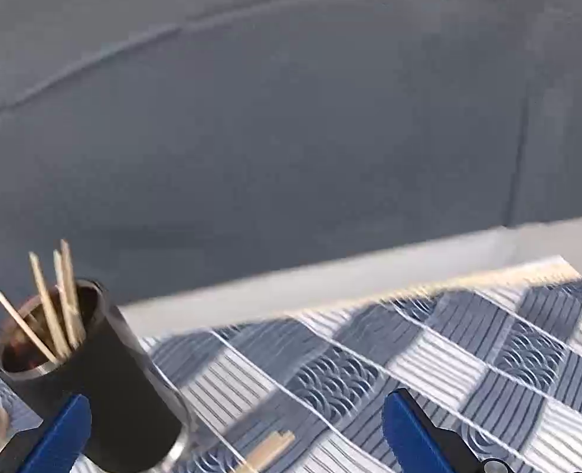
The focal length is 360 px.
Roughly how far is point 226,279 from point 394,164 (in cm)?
24.7

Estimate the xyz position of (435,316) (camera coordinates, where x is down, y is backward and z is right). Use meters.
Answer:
(0.077, -0.353, 0.153)

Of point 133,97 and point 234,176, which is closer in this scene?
point 133,97

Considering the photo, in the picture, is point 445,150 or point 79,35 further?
point 445,150

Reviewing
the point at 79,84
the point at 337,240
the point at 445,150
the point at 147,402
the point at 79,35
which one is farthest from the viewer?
the point at 337,240

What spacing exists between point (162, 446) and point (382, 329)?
239 millimetres

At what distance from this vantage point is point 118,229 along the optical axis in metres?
0.393

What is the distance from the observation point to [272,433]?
27.9cm

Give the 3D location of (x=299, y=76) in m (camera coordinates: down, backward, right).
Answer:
(-0.155, -0.328, 0.013)

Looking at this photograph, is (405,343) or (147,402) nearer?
(147,402)

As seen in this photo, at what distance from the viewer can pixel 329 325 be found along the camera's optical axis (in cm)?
37.4

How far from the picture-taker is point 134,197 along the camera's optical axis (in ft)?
1.229

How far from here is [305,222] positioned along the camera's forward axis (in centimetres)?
41.6

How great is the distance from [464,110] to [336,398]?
1.078 ft

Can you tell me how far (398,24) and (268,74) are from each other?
141 mm

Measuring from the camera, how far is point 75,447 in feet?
0.256

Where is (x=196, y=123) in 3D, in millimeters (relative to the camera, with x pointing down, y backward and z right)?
(-115, -341, -90)

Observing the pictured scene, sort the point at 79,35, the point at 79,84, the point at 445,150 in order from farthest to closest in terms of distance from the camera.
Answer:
the point at 445,150
the point at 79,84
the point at 79,35

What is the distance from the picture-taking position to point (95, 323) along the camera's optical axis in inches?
7.85

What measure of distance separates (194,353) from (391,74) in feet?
1.183

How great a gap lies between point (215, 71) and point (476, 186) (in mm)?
322

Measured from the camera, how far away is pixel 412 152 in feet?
1.244

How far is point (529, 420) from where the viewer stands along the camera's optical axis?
9.29 inches
